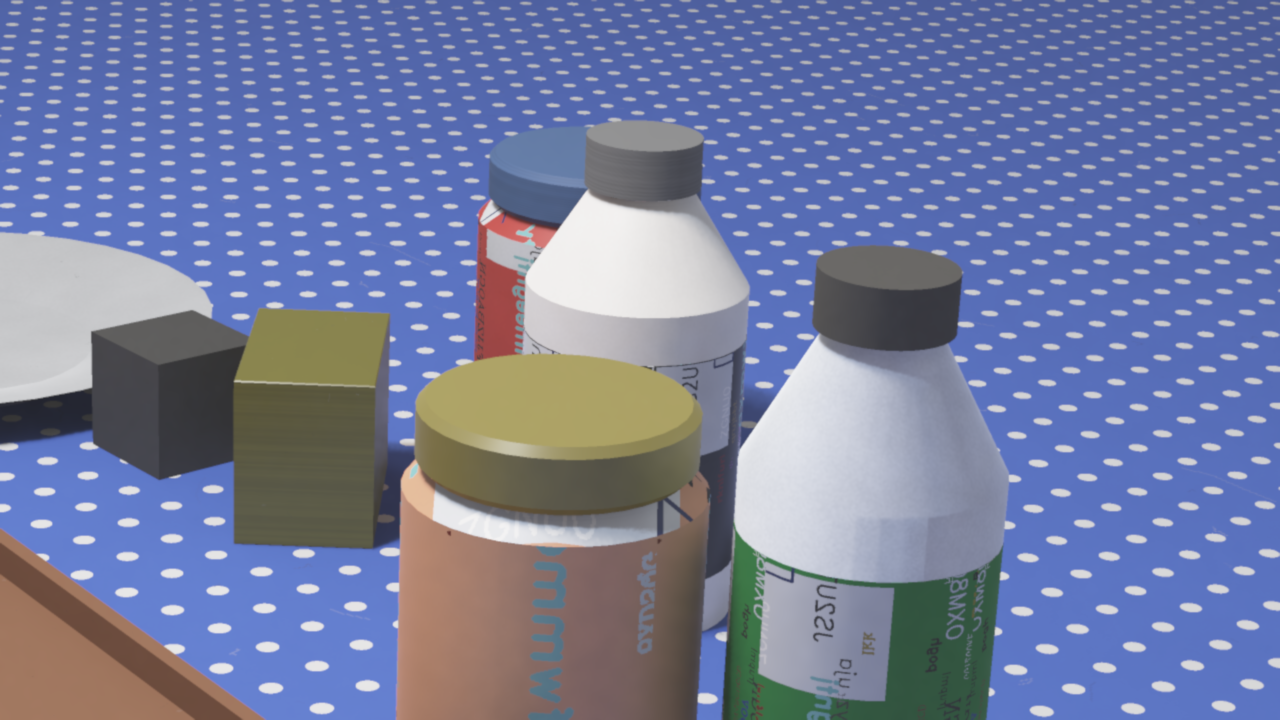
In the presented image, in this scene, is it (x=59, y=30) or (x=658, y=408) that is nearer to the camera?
(x=658, y=408)

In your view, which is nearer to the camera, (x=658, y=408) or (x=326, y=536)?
(x=658, y=408)

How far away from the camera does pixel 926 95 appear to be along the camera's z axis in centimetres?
132.7

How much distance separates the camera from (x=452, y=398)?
613mm

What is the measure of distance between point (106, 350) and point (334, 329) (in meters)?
0.073

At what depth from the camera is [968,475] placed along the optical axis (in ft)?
1.941

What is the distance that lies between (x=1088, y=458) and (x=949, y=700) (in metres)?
0.308

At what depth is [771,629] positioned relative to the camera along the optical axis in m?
0.601

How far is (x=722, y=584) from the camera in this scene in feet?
2.523

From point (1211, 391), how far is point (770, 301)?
0.529 feet

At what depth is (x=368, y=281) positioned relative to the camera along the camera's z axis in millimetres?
1031

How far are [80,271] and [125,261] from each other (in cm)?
1.6

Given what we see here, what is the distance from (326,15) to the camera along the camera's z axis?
142.2cm

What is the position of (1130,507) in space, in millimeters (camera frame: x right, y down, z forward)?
(145, 44, 863)

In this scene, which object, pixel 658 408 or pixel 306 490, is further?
pixel 306 490

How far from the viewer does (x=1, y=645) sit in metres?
0.731

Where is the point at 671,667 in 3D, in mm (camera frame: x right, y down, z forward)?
(7, 65, 615)
